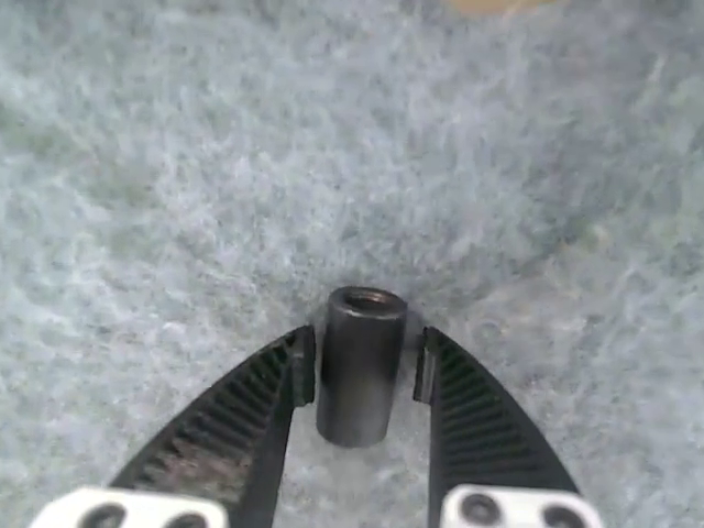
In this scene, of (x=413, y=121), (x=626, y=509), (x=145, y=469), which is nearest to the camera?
(x=145, y=469)

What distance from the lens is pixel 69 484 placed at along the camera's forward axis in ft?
0.451

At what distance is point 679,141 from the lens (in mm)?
119

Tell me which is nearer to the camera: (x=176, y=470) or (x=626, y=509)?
(x=176, y=470)

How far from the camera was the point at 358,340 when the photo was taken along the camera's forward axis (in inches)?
4.36

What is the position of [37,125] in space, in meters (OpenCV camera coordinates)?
(-0.065, -0.028, 0.105)

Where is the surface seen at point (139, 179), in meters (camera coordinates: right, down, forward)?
(-0.046, -0.018, 0.111)

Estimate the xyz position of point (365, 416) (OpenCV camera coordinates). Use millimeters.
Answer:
(4, 37, 119)

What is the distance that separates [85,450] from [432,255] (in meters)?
0.105

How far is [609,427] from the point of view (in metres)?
0.144

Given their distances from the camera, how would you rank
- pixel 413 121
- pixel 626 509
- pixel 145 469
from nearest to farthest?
pixel 145 469 → pixel 413 121 → pixel 626 509

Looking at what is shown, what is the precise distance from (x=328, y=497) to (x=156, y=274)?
0.269ft

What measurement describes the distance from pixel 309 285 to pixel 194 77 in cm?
5.3

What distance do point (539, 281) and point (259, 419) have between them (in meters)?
0.077

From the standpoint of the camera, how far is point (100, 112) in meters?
0.106

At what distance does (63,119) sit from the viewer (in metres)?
0.106

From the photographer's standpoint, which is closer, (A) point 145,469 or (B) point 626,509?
(A) point 145,469

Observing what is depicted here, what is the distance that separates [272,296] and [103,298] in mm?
39

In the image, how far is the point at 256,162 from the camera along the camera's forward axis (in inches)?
4.42

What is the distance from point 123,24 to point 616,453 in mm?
169

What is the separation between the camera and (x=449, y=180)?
11.7 cm

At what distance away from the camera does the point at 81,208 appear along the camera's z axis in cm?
11.1
